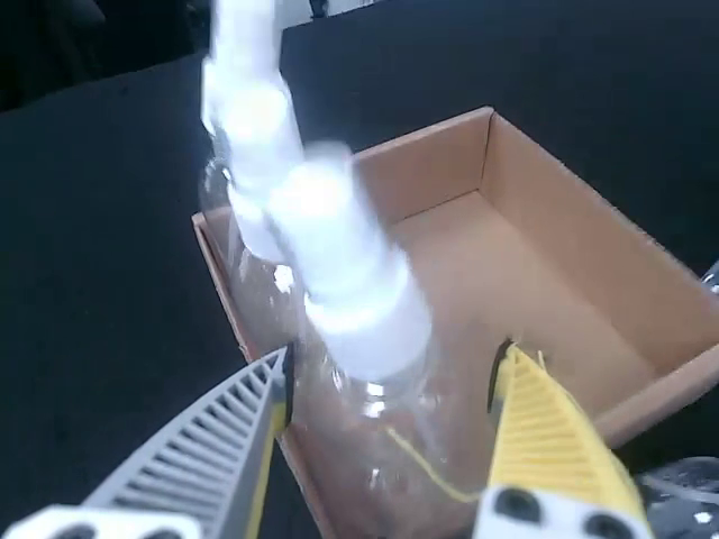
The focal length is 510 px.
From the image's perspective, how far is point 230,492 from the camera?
0.280ft

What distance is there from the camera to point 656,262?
0.20m

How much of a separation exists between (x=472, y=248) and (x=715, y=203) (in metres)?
0.14

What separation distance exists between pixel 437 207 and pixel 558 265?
0.07 metres

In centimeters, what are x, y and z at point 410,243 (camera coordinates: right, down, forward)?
(3.4, -1.1, 27.3)

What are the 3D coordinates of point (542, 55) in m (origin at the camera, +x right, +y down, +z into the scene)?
(0.139, -0.148, 0.365)

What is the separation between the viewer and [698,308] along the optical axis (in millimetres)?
190

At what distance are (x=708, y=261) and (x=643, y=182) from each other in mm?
57

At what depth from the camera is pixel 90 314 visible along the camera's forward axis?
0.841 ft

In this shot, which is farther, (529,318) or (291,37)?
(291,37)

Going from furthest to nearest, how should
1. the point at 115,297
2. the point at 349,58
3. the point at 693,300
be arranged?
1. the point at 349,58
2. the point at 115,297
3. the point at 693,300

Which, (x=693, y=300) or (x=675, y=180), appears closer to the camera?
(x=693, y=300)

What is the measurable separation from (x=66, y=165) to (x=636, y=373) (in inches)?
13.26

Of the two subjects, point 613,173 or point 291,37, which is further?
point 291,37

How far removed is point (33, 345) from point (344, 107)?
0.23 meters

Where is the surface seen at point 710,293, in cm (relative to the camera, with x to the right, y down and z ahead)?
(13.1, 1.1, 18.5)

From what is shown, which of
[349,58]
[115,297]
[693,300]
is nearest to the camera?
[693,300]

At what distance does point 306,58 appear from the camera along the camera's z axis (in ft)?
1.27

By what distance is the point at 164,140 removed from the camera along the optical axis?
0.33m

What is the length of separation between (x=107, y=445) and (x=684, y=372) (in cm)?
22.1

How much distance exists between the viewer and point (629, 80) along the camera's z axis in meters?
0.34

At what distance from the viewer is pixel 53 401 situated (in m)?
0.23

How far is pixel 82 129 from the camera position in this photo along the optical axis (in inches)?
13.64
